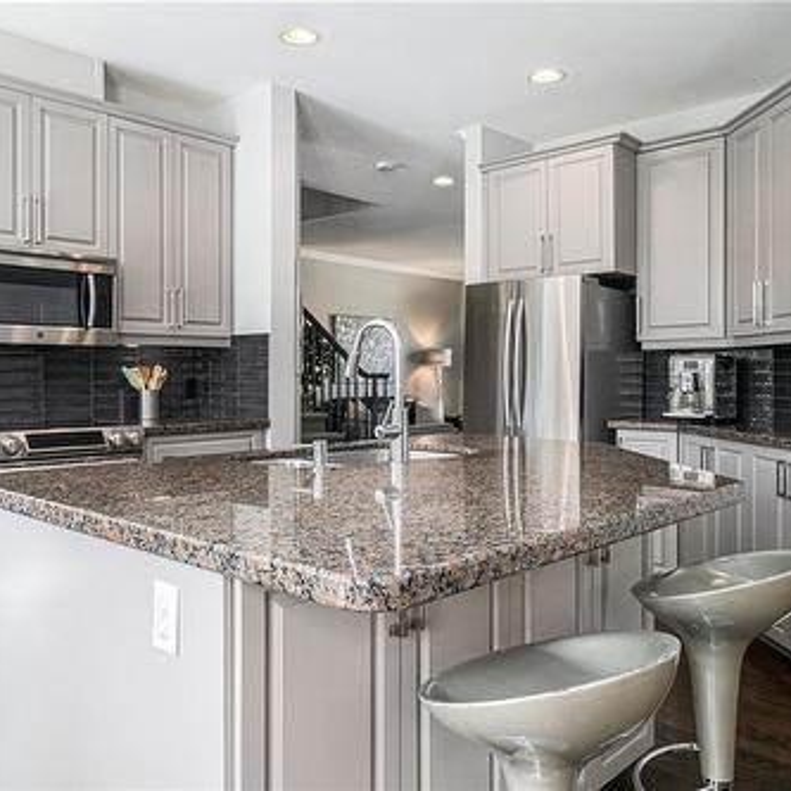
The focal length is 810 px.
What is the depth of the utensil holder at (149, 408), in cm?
410.2
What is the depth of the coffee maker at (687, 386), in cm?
426.6
